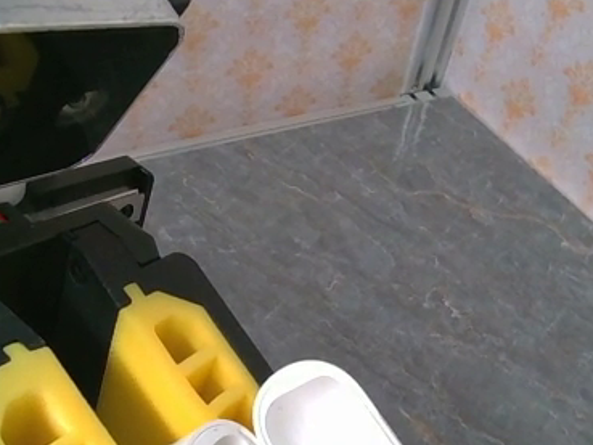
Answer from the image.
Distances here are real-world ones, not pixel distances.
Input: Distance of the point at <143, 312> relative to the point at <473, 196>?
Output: Around 593 mm
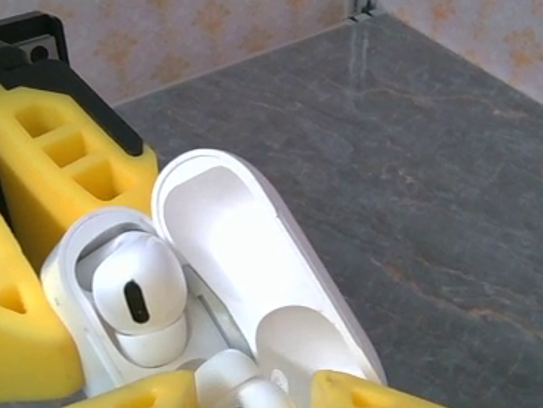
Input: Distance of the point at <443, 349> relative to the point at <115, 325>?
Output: Around 413 mm
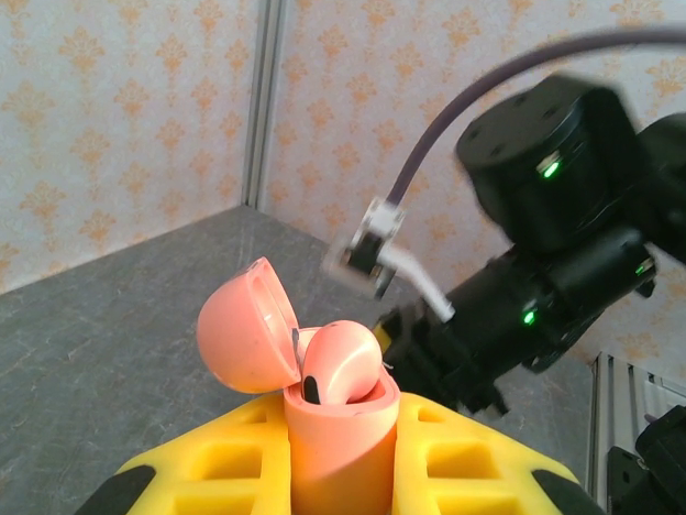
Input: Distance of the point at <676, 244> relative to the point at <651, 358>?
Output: Around 585 mm
